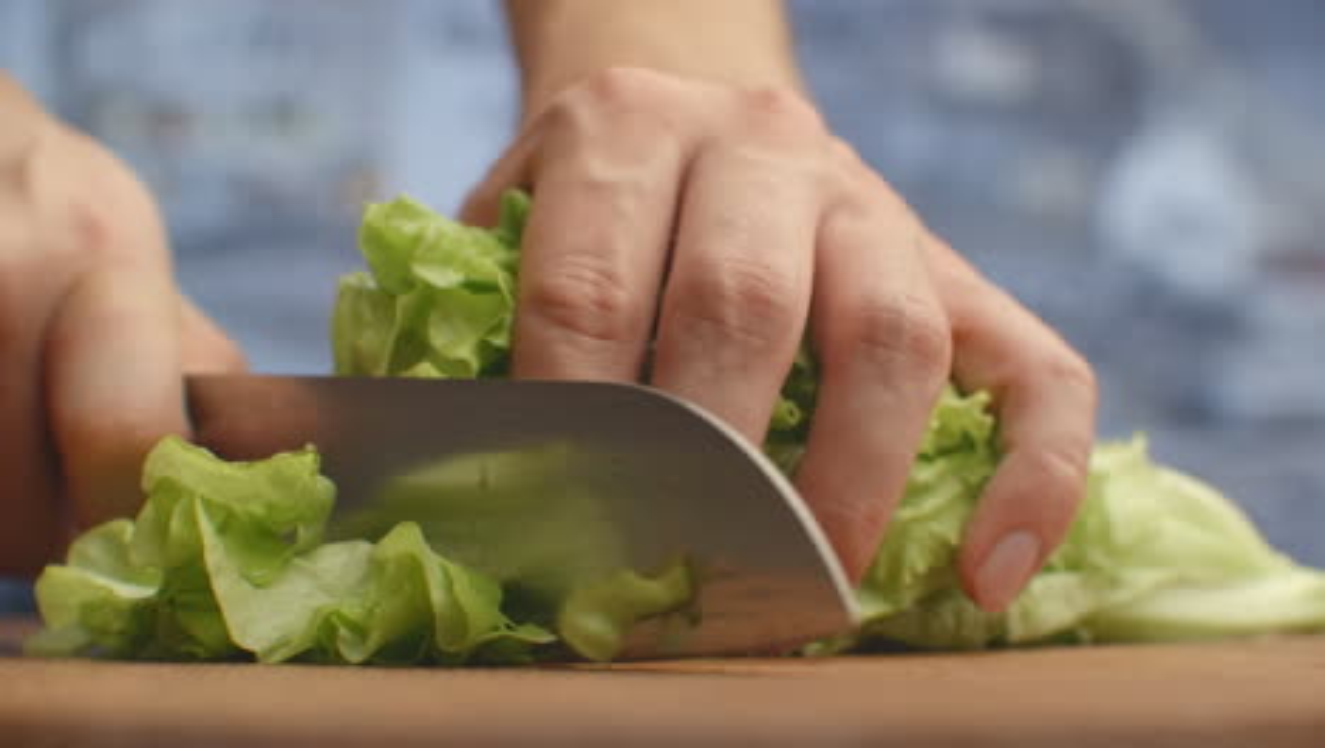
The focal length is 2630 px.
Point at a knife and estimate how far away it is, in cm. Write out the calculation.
Location: (559, 494)
Opposite edges: (191, 381), (847, 585)
Span in the image = √((847 - 191)² + (585 - 381)²) = 687 px
Physical span ≈ 11.5 cm
Depth = focal length · physical span / span in the image = 2630 · 11.5 / 687 = 44.0 cm
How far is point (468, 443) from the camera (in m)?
0.449
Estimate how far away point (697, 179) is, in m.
0.483
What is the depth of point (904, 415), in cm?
46.9
